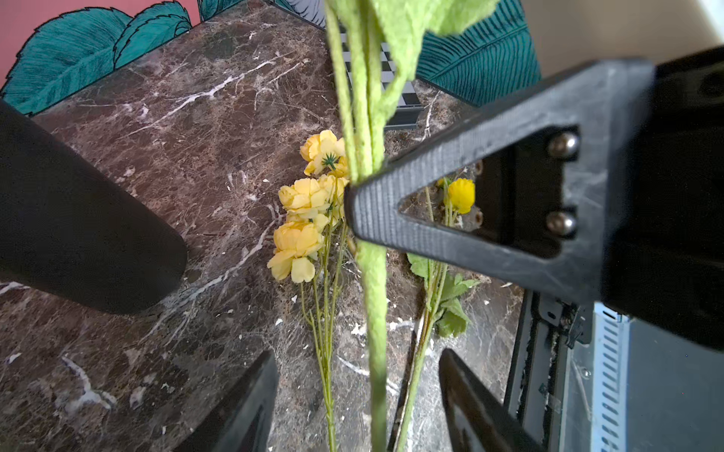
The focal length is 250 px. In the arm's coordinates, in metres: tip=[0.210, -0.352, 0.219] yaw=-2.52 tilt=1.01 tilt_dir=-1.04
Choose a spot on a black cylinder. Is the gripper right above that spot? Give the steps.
Black cylinder: at (86, 245)
Spot straight below the gripper: (330, 373)
Error right in the picture ≈ -0.183 m
Error up in the picture ≈ 0.074 m
Picture right, in the arm's axes = (cos(yaw), sin(yaw)) = (cos(-2.52), sin(-2.52)) = (-0.813, -0.582)
Picture up, in the arm's axes = (-sin(yaw), cos(yaw)) = (0.582, -0.813)
Move = error right × picture right + error up × picture up = -0.183 × (-0.813, -0.582) + 0.074 × (0.582, -0.813) = (0.192, 0.046) m
New position = tip + move = (0.210, -0.352) + (0.192, 0.046) = (0.402, -0.306) m
Length of the move = √(0.192² + 0.046²) = 0.197 m
Lined up (within 0.02 m)? 0.197 ≥ 0.02, so no
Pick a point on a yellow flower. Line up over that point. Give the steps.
Yellow flower: at (302, 198)
Spot straight below the gripper: (330, 373)
Error right in the picture ≈ -0.041 m
Error up in the picture ≈ 0.160 m
Picture right, in the arm's axes = (cos(yaw), sin(yaw)) = (cos(-2.52), sin(-2.52)) = (-0.813, -0.582)
Picture up, in the arm's axes = (-sin(yaw), cos(yaw)) = (0.582, -0.813)
Move = error right × picture right + error up × picture up = -0.041 × (-0.813, -0.582) + 0.160 × (0.582, -0.813) = (0.126, -0.106) m
New position = tip + move = (0.210, -0.352) + (0.126, -0.106) = (0.336, -0.458) m
Length of the move = √(0.126² + (-0.106)²) = 0.165 m
Lined up already (within 0.02 m)? 0.165 ≥ 0.02, so no
